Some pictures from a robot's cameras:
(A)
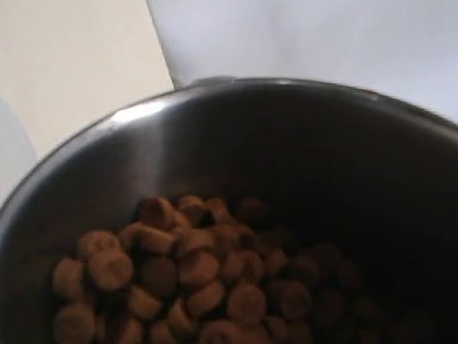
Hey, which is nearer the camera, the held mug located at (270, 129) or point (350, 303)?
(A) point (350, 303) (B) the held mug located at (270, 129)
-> (A) point (350, 303)
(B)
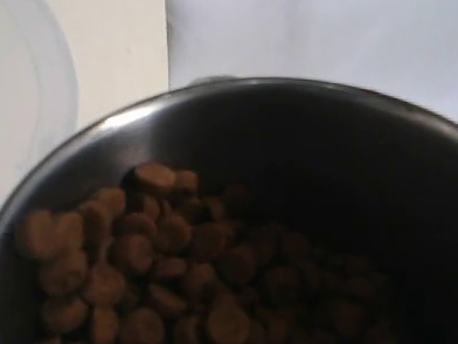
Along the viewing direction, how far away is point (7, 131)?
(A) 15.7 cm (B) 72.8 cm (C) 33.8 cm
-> (C) 33.8 cm
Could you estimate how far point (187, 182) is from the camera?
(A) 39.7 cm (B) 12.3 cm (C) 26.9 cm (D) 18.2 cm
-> (B) 12.3 cm
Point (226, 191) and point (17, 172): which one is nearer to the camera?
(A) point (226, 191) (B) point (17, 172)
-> (A) point (226, 191)
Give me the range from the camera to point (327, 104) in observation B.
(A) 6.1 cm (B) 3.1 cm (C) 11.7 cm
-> (C) 11.7 cm
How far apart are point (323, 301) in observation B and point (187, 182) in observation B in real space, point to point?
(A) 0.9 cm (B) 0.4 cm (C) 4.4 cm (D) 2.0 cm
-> (C) 4.4 cm
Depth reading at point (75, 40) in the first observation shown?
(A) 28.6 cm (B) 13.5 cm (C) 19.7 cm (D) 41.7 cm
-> (D) 41.7 cm
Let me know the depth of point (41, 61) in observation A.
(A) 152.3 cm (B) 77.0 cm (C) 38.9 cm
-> (C) 38.9 cm
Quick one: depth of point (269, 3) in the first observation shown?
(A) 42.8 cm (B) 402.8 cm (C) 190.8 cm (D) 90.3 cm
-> (A) 42.8 cm
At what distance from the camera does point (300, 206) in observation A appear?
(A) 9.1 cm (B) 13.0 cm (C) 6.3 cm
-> (B) 13.0 cm
